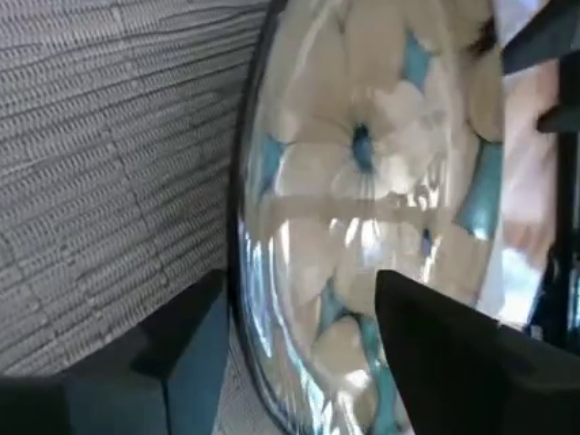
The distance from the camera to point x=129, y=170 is 4.2 inches.
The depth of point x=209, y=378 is 3.2 inches.
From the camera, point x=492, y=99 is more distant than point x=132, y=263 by 3.9 inches.
